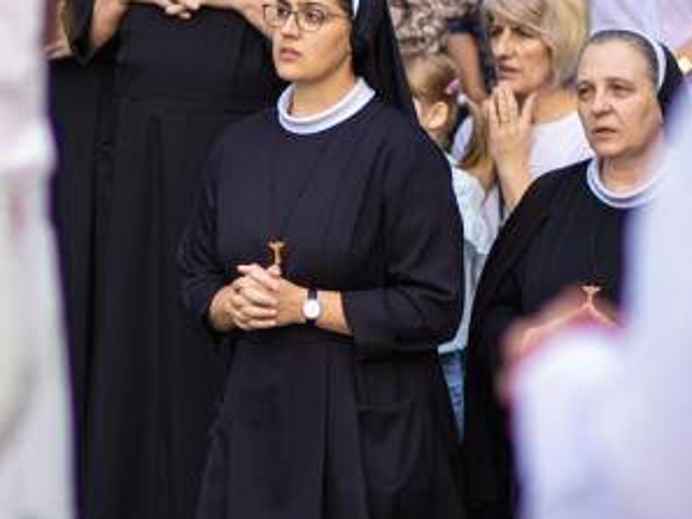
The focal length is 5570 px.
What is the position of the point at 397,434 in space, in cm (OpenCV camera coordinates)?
(13, 43, 1383)

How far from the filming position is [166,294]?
15714 mm

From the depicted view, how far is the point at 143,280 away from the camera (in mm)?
15803

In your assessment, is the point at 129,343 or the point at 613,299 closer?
the point at 613,299

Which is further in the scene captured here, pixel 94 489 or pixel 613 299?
pixel 94 489

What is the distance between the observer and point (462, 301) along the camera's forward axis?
1385 cm

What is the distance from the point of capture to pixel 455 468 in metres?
14.1

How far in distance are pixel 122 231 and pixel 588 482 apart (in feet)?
34.8

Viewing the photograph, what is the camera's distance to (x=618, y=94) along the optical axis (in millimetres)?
13216

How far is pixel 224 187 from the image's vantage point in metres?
14.2

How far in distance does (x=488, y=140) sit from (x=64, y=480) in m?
8.33

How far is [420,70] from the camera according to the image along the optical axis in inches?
655

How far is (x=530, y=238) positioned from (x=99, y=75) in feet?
8.97

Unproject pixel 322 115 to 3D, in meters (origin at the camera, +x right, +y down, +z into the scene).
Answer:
(-0.06, -0.36, 14.03)

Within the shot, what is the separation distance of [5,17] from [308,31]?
260 inches

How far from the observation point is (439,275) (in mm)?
13717

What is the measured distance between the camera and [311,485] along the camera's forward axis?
1371 cm

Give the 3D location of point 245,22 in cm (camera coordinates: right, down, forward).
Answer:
(-28, -65, 1532)

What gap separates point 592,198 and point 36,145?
6.26 metres

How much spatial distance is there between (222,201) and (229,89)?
1280 millimetres
